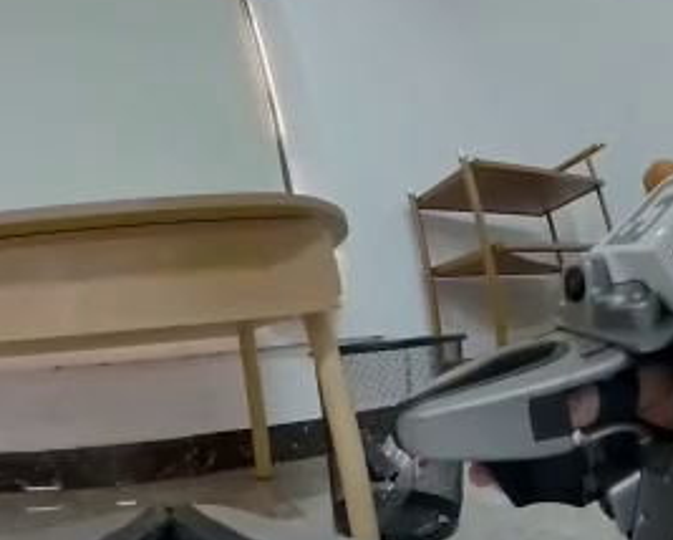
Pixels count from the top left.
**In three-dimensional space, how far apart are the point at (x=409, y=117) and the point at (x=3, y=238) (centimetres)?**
141.4 cm

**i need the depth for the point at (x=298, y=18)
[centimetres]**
136.1 cm

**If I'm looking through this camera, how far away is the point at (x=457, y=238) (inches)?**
55.7 in

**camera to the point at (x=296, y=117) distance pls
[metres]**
1.316 m

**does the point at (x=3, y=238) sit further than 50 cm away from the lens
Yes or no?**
No

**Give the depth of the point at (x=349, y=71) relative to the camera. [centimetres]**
138.7 cm

